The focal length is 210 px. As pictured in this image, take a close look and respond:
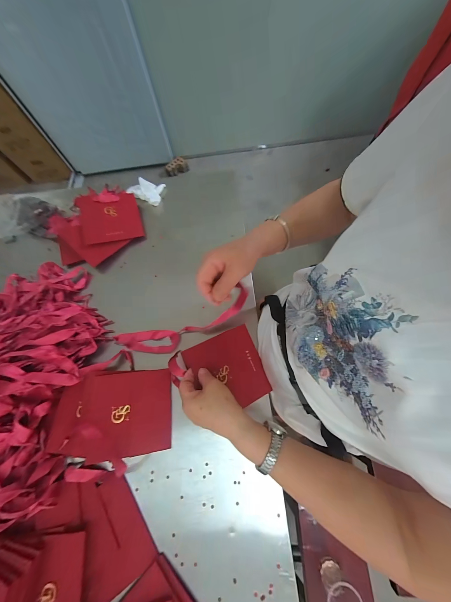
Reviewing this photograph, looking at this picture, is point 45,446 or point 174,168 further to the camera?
point 174,168

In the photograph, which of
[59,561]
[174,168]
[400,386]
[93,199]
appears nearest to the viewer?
[400,386]

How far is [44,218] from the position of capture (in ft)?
1.87

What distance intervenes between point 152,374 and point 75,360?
15.9 centimetres

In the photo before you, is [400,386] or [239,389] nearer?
[400,386]

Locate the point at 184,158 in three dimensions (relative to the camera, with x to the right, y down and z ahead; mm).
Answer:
(-352, -1217, 1766)

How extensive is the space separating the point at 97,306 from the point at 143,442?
0.31 meters

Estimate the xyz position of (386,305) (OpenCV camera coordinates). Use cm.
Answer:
(13.7, 0.4, 17.5)

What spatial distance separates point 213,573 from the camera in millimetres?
322

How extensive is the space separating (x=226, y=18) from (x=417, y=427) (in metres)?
0.37

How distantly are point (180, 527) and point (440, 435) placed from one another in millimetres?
414

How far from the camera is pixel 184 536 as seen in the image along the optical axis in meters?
0.34

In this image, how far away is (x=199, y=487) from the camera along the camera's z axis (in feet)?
1.18

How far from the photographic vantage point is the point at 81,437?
1.183 ft

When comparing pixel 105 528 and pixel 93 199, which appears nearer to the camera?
pixel 105 528

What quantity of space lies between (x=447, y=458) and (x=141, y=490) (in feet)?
1.42

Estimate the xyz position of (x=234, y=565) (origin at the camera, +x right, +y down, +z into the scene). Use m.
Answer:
(0.013, 0.416, 0.326)

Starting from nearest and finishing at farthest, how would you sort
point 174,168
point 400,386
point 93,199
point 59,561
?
point 400,386, point 59,561, point 93,199, point 174,168

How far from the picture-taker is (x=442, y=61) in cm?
57.1

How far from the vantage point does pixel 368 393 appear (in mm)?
188

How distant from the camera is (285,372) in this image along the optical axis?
34.0 centimetres

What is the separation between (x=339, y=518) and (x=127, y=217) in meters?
0.68

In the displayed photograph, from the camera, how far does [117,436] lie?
1.200 ft
